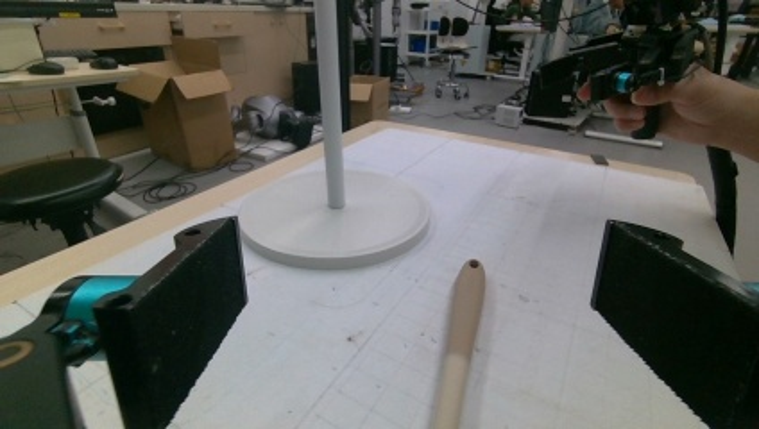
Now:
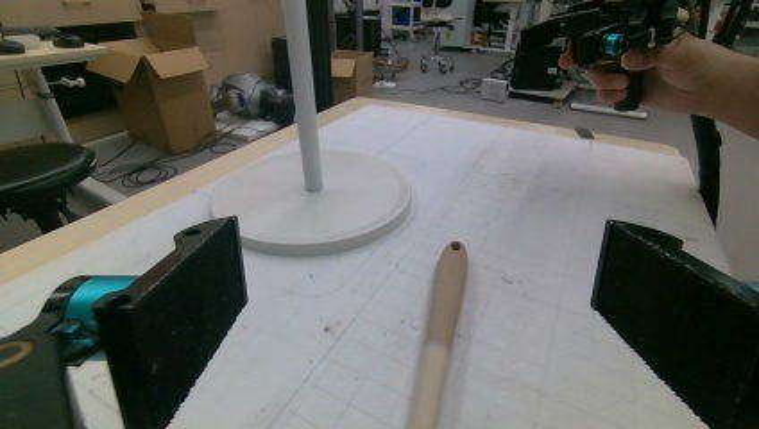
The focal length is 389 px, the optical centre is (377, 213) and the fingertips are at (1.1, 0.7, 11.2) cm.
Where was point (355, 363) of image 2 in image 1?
[377, 372]
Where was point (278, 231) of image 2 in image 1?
[302, 245]
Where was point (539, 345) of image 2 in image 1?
[556, 361]
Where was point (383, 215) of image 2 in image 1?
[404, 233]
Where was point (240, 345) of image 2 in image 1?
[267, 351]
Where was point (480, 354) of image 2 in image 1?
[498, 368]
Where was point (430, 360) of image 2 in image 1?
[450, 370]
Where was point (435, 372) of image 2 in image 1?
[455, 382]
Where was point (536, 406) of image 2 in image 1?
[553, 419]
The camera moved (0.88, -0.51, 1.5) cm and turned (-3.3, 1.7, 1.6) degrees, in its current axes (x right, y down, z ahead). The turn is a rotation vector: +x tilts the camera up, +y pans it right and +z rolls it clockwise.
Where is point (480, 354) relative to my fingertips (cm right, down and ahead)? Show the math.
Match in image 1: (498, 368)
Lens distortion: small
With the camera's turn undone = (498, 368) rotated by (3.3, -1.7, -1.6) degrees = (487, 338)
Disparity in y = 338 - 354 = -16 px
Pixels from centre = 338 - 213 = 125 px
Depth = (focal length · move down - pixels from centre · move ahead) / disparity = (389 · (-0.51) - 125 · 1.5) / (-16) = (-198.39 - 187.5) / (-16) = -385.89 / (-16) = 24.1 cm
Right of the camera ≈ 6.4 cm
Down from the camera ≈ 8.9 cm
From the fingertips = (right, down, depth) - fingertips = (6.4, 8.9, 24.1) - (1.1, 0.7, 11.2) = (5.3, 8.2, 12.9) cm
If I closed now, would that point be between the fingertips? no
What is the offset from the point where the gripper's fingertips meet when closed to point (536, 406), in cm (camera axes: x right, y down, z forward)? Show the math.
Match in image 1: (553, 419)
Lens distortion: small
With the camera's turn undone = (553, 419) rotated by (3.3, -1.7, -1.6) degrees = (540, 384)
Disparity in y = 384 - 406 = -22 px
Pixels from centre = 384 - 213 = 171 px
Depth = (focal length · move down - pixels from centre · move ahead) / disparity = (389 · (-0.51) - 171 · 1.5) / (-22) = (-198.39 - 256.5) / (-22) = -454.89 / (-22) = 20.7 cm
Right of the camera ≈ 8.5 cm
Down from the camera ≈ 10.5 cm
From the fingertips = (right, down, depth) - fingertips = (8.5, 10.5, 20.7) - (1.1, 0.7, 11.2) = (7.4, 9.8, 9.5) cm
If I closed now, would that point be between the fingertips? no
